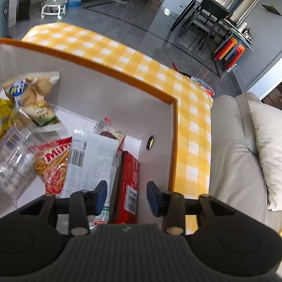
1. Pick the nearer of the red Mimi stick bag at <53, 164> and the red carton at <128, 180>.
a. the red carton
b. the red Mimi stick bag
b.
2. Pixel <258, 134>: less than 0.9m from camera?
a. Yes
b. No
a.
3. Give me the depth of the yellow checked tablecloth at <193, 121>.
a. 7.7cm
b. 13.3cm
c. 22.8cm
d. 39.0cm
d.
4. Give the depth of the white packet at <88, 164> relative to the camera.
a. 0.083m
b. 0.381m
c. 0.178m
c.
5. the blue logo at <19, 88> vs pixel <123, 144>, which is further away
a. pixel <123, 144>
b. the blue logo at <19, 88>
a.
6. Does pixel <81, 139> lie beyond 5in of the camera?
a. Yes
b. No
a.
